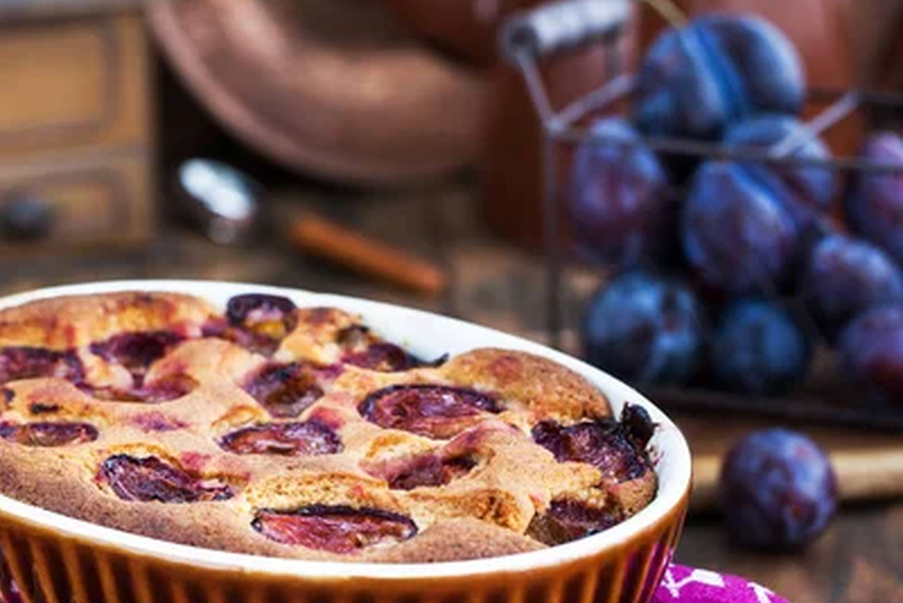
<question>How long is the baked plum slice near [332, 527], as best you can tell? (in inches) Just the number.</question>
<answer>1.7</answer>
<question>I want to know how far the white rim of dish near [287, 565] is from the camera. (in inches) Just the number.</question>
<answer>29.1</answer>
